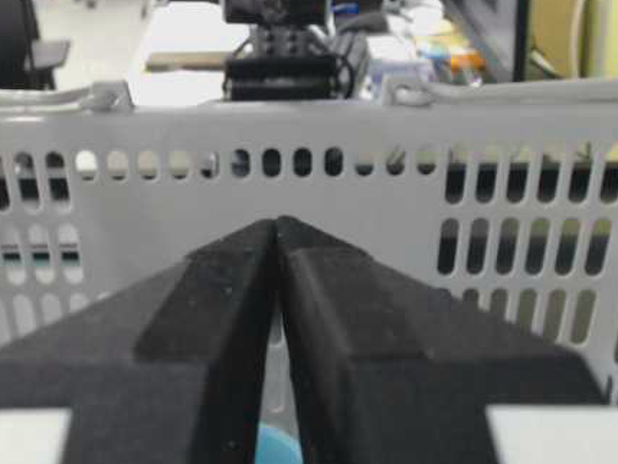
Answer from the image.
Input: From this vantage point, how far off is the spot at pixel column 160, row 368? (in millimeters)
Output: 83 mm
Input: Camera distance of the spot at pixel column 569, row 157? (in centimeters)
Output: 38.4 cm
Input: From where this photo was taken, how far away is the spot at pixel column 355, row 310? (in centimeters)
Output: 10.2 cm
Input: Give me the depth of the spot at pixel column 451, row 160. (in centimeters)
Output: 36.9 cm
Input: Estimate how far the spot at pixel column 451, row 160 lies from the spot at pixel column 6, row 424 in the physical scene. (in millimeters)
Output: 306 mm
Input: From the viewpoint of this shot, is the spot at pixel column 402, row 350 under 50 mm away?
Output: No
